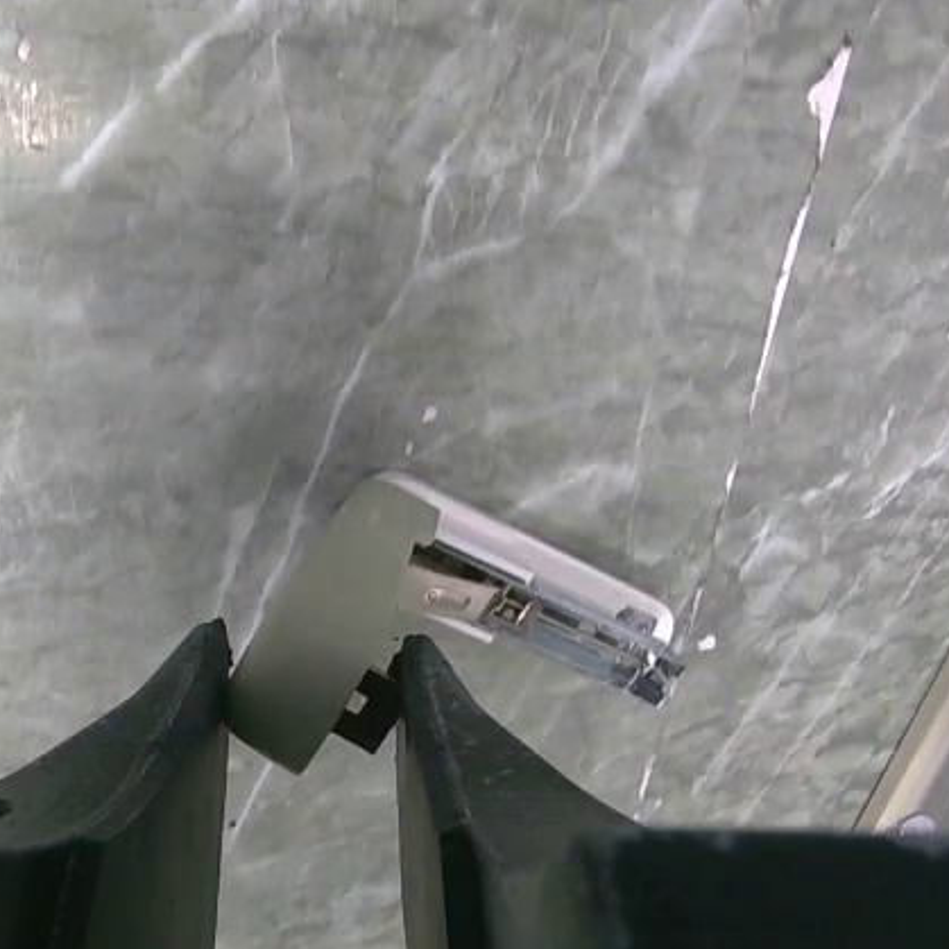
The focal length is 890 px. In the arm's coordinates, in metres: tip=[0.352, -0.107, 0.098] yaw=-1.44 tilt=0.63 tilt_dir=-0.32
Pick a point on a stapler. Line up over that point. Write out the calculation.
Stapler: at (374, 571)
Spot straight below the gripper: (235, 510)
Offset right in the image ≈ 0.003 m
Offset up in the image ≈ 0.019 m, after correcting for the viewing angle (in raw pixels, the point is below the landing spot)
Image right, in the arm's axes = (cos(yaw), sin(yaw)) = (cos(-1.44), sin(-1.44)) = (0.130, -0.991)
Image up, in the arm's axes = (-sin(yaw), cos(yaw)) = (0.991, 0.130)
Move = offset right * image right + offset up * image up = 0.003 * (0.130, -0.991) + 0.019 * (0.991, 0.130) = (0.019, -0.001) m
New position = tip + move = (0.352, -0.107) + (0.019, -0.001) = (0.371, -0.108) m
Distance to move = sqrt(0.019^2 + (-0.001)^2) = 0.019 m
Already lined up (within 0.02 m)? 0.019 < 0.02, so yes
